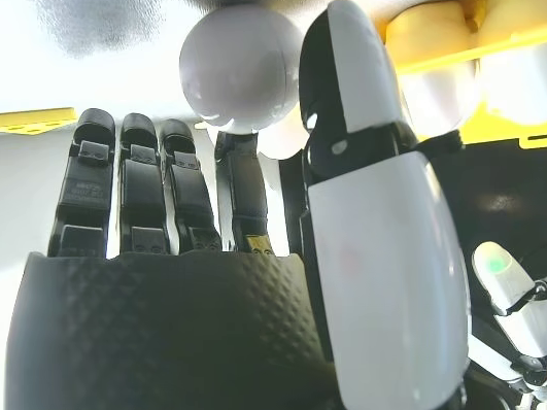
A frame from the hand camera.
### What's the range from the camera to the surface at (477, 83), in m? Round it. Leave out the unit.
0.15

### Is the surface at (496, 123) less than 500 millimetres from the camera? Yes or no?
yes

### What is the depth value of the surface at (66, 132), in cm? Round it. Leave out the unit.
34

